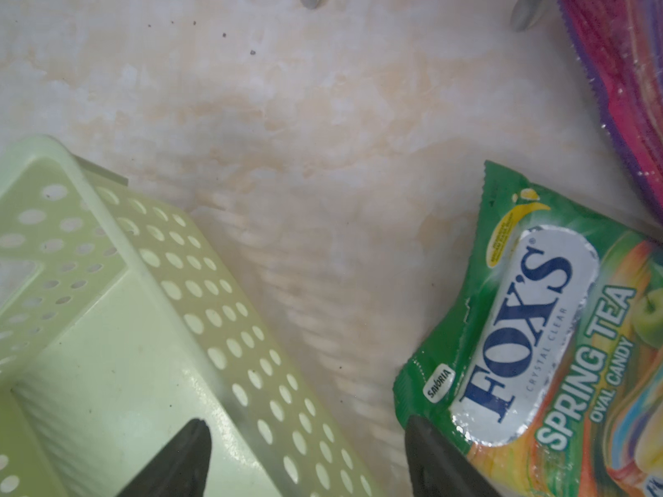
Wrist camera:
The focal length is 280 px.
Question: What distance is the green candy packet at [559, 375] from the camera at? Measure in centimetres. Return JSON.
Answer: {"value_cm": 13}

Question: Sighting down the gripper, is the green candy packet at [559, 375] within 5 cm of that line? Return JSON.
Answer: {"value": false}

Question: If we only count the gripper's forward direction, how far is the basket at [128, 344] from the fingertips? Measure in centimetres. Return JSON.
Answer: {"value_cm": 8}

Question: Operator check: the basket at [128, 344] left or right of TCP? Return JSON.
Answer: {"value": "left"}

